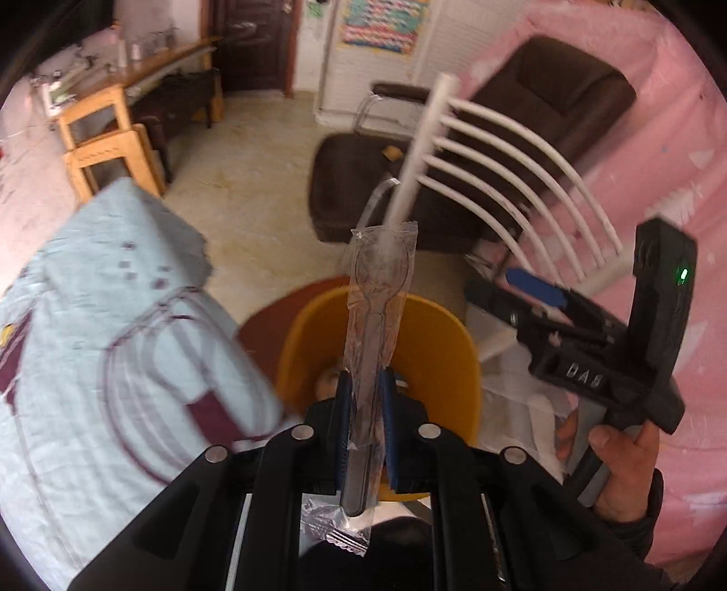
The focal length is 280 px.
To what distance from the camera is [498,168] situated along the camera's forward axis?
0.32m

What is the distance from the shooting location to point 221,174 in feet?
4.20

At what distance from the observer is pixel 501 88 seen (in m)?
0.58

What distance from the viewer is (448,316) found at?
1.069 feet

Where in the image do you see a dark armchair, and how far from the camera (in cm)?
(545,113), 45.3 cm

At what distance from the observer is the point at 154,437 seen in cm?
11.8

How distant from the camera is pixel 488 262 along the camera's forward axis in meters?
0.78

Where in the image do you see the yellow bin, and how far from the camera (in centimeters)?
[432, 336], 36.2 centimeters

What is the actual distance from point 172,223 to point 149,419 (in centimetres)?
29.9

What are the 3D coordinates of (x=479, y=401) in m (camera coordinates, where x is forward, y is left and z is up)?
(0.282, -0.127, -0.102)

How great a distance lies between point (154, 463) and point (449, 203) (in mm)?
834

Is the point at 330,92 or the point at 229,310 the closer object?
the point at 229,310

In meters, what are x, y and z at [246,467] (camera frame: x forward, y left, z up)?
(0.068, 0.035, -0.047)

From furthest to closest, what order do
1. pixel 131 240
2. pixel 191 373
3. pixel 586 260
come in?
pixel 586 260 > pixel 131 240 > pixel 191 373

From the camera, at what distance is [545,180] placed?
27.7cm

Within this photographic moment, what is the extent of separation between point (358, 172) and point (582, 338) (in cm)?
79.4

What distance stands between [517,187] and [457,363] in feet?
0.83

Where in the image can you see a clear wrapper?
[379, 291]

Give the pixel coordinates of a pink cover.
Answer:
[672,181]

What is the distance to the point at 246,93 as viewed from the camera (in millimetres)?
1820

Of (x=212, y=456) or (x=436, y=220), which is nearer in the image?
(x=212, y=456)
